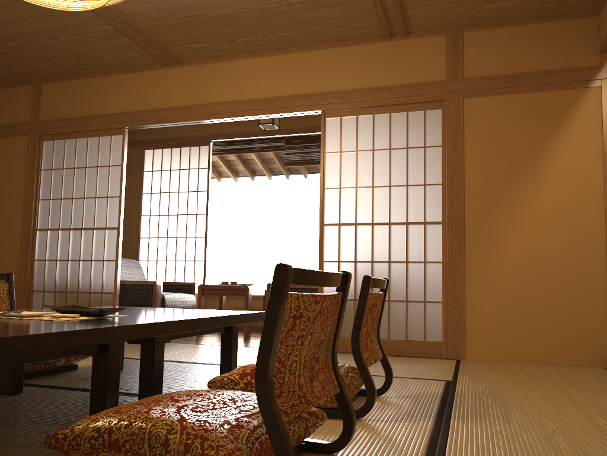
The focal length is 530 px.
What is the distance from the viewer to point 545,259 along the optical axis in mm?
3686

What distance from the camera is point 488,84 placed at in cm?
390

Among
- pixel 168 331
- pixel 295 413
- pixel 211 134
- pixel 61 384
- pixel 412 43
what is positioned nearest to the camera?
pixel 295 413

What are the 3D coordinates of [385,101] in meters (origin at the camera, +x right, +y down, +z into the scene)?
(0.64, -1.07, 4.14)

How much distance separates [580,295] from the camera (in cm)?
359

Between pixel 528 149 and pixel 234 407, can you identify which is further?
pixel 528 149

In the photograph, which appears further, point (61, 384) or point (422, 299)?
point (422, 299)

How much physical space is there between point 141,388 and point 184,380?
654 mm

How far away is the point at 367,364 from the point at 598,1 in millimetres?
3196

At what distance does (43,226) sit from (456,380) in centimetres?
774

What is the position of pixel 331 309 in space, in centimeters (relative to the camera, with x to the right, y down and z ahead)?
(8, 20, 145)

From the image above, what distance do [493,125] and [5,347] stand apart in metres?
3.53

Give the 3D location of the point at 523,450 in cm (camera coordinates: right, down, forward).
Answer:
(69, 66, 165)

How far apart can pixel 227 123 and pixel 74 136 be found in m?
1.92

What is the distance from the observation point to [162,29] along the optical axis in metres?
4.17

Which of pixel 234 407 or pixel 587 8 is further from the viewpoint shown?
pixel 587 8

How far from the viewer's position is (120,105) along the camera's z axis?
492 centimetres

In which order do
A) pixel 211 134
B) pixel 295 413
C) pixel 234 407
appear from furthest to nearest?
pixel 211 134 → pixel 234 407 → pixel 295 413

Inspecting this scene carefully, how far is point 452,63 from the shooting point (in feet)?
13.1

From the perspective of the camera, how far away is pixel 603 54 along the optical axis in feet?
12.1

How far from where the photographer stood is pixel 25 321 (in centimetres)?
180

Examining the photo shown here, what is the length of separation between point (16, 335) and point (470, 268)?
10.4 ft

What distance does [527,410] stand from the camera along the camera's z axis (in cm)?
221
